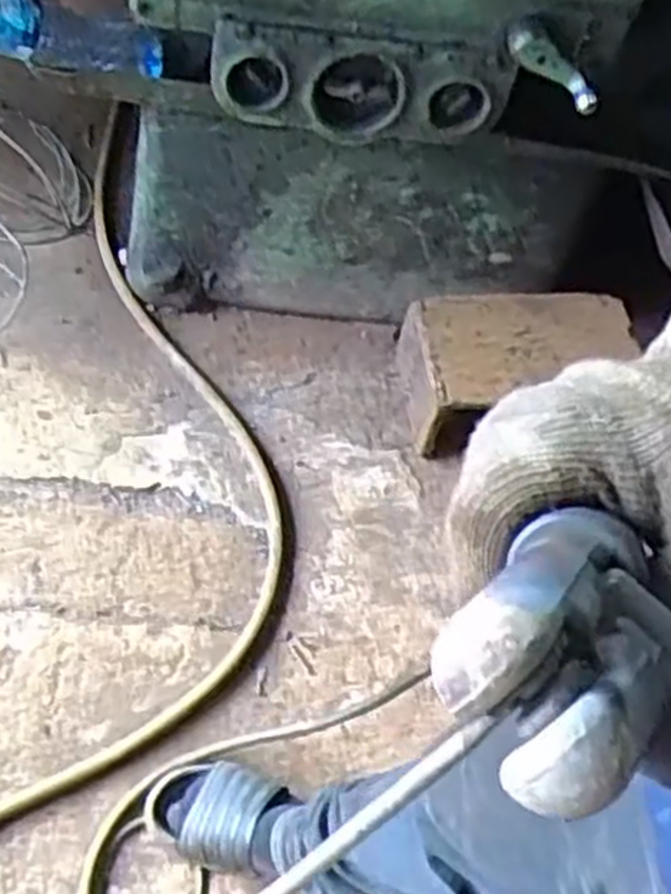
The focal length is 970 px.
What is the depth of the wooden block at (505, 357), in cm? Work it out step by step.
Endpoints: (406, 408), (623, 304)
Physical span ≈ 34.1 cm
Apparent span = √((623 − 406)² + (408 − 304)²) = 241 px
Depth = focal length × physical span ÷ apparent span = 970 × 34.1 ÷ 241 = 137.2 cm
